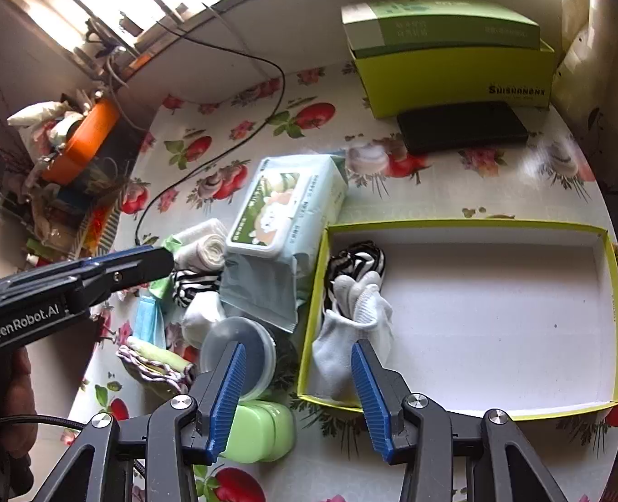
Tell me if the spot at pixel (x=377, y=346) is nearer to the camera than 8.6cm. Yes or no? No.
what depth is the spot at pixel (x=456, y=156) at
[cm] 27.6cm.
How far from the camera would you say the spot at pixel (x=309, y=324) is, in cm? 22.3cm.
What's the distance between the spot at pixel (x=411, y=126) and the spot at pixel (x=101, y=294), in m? 0.349m.
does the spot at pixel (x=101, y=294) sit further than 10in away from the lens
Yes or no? No.
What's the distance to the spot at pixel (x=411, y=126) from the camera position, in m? 0.307m.
